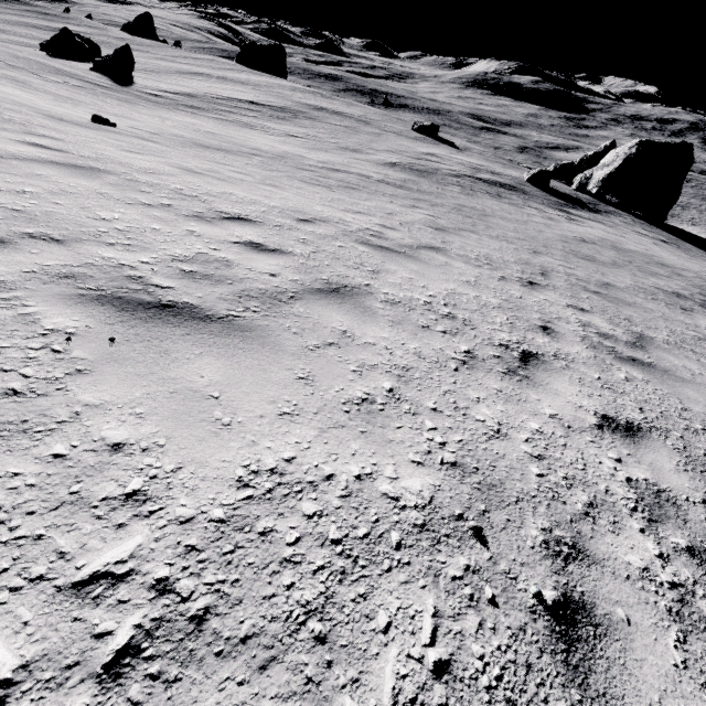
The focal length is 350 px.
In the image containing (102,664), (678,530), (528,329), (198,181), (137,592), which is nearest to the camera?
(102,664)

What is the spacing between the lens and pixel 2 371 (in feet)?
5.24

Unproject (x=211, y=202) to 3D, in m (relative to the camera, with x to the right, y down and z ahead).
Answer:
(-2.09, -2.22, 5.21)

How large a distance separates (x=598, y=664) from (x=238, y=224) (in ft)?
16.6

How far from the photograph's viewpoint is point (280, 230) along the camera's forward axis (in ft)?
16.5

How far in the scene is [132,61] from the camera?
87.2 feet

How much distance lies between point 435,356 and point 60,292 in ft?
9.25

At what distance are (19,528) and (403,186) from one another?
1599cm

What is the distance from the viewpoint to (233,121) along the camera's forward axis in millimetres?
20984

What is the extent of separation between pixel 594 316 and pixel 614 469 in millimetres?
4932

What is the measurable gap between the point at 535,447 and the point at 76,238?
4.00 m

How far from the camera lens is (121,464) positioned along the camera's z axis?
1412mm

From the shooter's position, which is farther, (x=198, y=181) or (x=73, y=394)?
(x=198, y=181)

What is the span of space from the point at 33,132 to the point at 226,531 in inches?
314

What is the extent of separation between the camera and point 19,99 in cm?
930

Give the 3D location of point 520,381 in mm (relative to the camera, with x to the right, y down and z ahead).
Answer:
(1594, 268, 3367)

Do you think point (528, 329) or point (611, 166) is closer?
point (528, 329)

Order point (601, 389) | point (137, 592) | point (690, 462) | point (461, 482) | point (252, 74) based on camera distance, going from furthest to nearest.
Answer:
1. point (252, 74)
2. point (601, 389)
3. point (690, 462)
4. point (461, 482)
5. point (137, 592)

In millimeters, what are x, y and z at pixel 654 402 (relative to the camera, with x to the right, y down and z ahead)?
(3409, 555, 3988)

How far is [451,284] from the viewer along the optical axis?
5406mm

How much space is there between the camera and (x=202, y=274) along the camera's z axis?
3.15 meters

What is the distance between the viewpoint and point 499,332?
14.0 feet

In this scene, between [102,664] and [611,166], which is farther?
[611,166]
